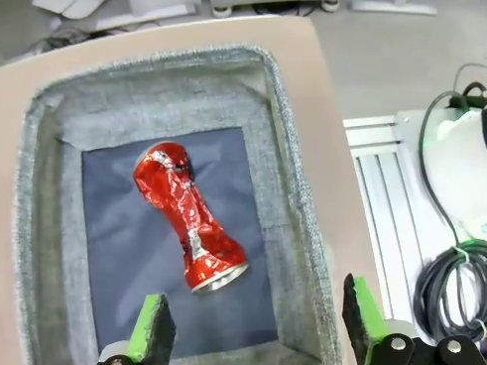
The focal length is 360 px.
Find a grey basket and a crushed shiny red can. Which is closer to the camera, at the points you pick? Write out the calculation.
Grey basket: pixel (86, 111), depth ≈ 31.7 cm
Crushed shiny red can: pixel (164, 174), depth ≈ 28.3 cm
Compare the depths: 28.3 < 31.7
Answer: crushed shiny red can
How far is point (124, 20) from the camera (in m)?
1.420
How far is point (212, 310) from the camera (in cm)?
29.8
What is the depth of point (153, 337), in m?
0.120
